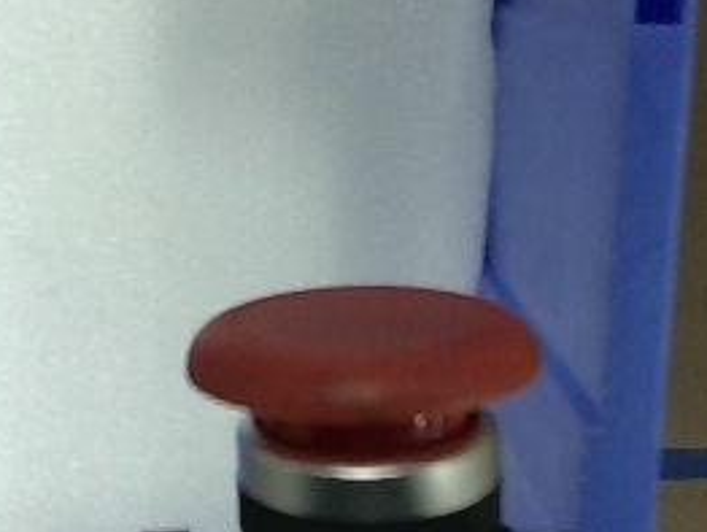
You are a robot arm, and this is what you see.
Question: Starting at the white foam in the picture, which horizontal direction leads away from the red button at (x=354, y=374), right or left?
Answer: Left

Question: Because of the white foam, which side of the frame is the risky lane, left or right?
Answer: Left

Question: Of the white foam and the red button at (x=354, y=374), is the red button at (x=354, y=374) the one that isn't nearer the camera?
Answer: No

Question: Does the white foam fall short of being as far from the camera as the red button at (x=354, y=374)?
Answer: No

